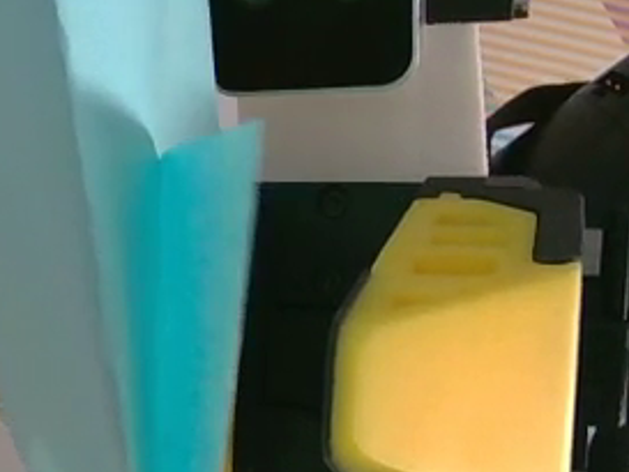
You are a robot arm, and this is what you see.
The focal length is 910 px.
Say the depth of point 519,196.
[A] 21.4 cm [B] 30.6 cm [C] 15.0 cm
C
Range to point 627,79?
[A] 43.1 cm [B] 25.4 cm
B
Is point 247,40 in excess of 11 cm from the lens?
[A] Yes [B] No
A
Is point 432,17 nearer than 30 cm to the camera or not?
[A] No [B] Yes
B
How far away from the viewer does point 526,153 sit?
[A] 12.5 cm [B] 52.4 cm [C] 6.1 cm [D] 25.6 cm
D
